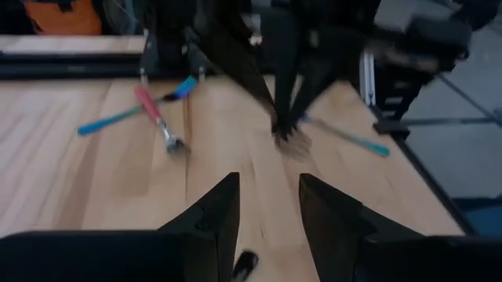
**In this wrist-cam shot, is the red handle located at x=140, y=91 right of the fingers? True or false?**
false

**Would moving the gripper 60 cm in its pointing direction leave it still before the red handle located at x=140, y=91? True or false?**
false

